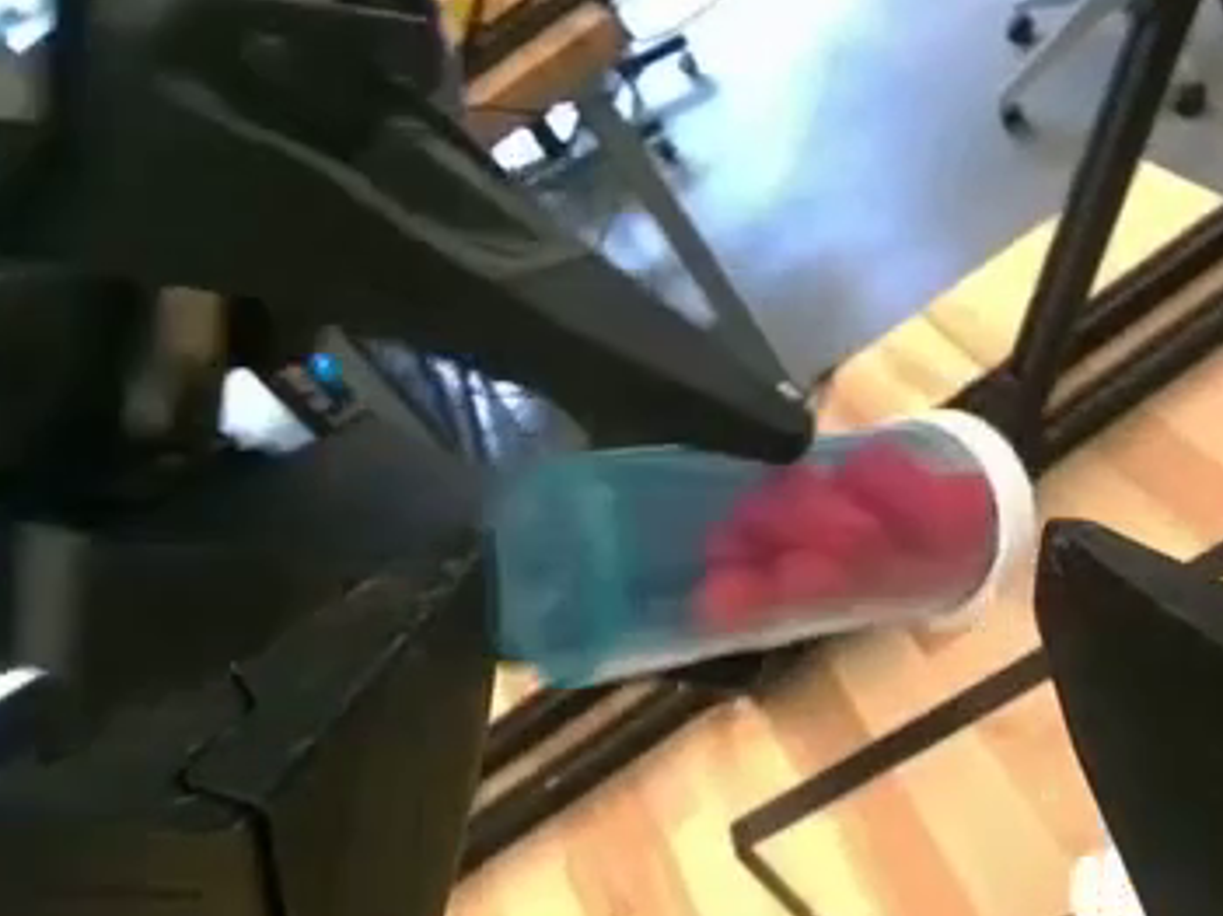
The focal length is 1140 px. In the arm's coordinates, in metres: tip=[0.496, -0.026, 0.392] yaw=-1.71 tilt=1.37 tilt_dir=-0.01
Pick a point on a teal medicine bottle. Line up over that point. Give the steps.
Teal medicine bottle: pixel (753, 543)
Spot straight below the gripper: (771, 581)
Error right in the picture ≈ -0.001 m
Error up in the picture ≈ 0.005 m
Picture right, in the arm's axes = (cos(yaw), sin(yaw)) = (cos(-1.71), sin(-1.71)) = (-0.139, -0.990)
Picture up, in the arm's axes = (-sin(yaw), cos(yaw)) = (0.990, -0.139)
Move = error right × picture right + error up × picture up = -0.001 × (-0.139, -0.990) + 0.005 × (0.990, -0.139) = (0.005, 0.000) m
Target = tip + move = (0.496, -0.026) + (0.005, 0.000) = (0.501, -0.026) m
Distance to move = √(0.005² + 0.000²) = 0.005 m
Lined up already (within 0.02 m)? 0.005 < 0.02, so yes
